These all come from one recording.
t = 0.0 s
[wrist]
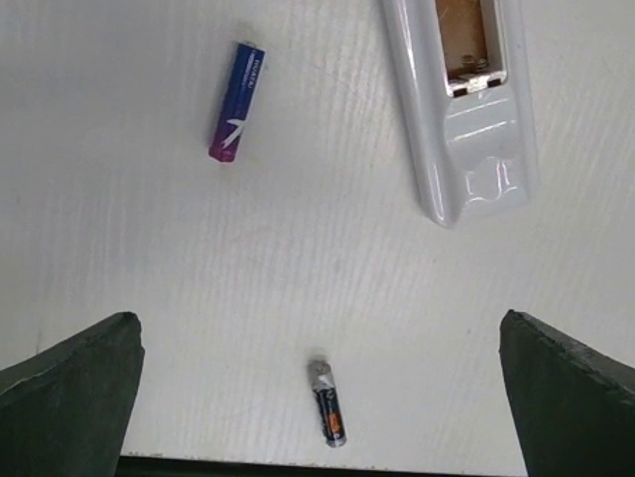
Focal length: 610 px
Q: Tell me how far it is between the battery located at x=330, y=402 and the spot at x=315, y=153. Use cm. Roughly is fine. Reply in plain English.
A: A string stretched from the battery located at x=330, y=402 to the spot at x=315, y=153 would measure 11cm.
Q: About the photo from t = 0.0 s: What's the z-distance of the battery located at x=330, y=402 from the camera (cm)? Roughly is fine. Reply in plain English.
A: The distance from the camera to the battery located at x=330, y=402 is 27cm.
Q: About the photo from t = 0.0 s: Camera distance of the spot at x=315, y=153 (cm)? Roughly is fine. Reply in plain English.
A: In camera coordinates, the spot at x=315, y=153 has a depth of 24cm.
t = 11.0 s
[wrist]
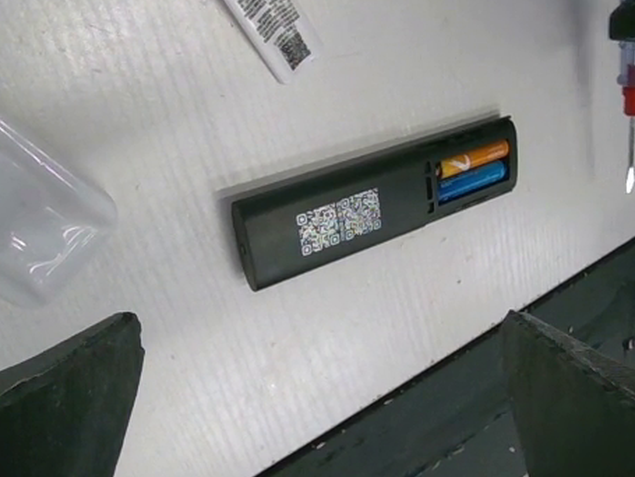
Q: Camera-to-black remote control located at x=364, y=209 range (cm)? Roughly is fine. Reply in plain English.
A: The estimated depth of the black remote control located at x=364, y=209 from the camera is 26cm.
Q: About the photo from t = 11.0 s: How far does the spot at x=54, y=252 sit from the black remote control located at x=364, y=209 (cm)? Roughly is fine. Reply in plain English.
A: In the real scene, the black remote control located at x=364, y=209 and the spot at x=54, y=252 are separated by 12cm, point to point.
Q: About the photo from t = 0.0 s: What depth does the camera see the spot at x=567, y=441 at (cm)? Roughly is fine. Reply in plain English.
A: Measured from the camera, the spot at x=567, y=441 is 11cm away.
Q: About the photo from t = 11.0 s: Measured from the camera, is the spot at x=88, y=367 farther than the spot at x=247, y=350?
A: No
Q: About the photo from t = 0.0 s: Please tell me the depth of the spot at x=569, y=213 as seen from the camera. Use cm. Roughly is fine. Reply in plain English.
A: The spot at x=569, y=213 has a depth from the camera of 27cm.
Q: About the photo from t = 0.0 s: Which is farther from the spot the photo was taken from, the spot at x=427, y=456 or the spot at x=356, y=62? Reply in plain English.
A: Of the pair the spot at x=427, y=456 and the spot at x=356, y=62, the one farther out is the spot at x=427, y=456.
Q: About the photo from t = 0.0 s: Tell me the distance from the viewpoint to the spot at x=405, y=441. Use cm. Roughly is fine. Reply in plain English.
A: The spot at x=405, y=441 lies at roughly 30cm from the camera.
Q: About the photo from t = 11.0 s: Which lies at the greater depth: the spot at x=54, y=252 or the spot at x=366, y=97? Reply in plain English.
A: Seen from the camera, of the spot at x=54, y=252 and the spot at x=366, y=97 the further one is the spot at x=366, y=97.
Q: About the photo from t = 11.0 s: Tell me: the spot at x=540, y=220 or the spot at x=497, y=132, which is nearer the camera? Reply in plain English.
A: Depth-wise, of the spot at x=540, y=220 and the spot at x=497, y=132, the nearer is the spot at x=497, y=132.
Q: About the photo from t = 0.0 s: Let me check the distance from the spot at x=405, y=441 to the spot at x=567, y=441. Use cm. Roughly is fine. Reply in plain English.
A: The direct distance between the spot at x=405, y=441 and the spot at x=567, y=441 works out to 20cm.
